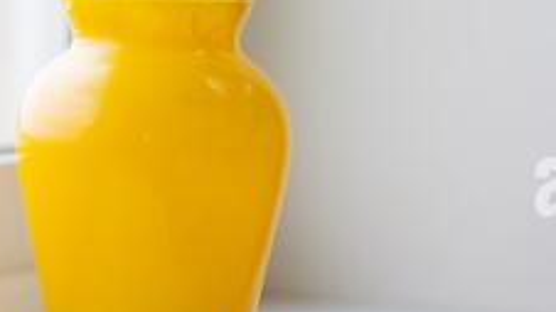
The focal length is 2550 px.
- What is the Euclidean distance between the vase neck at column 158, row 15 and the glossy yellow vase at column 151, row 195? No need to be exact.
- About 7 cm
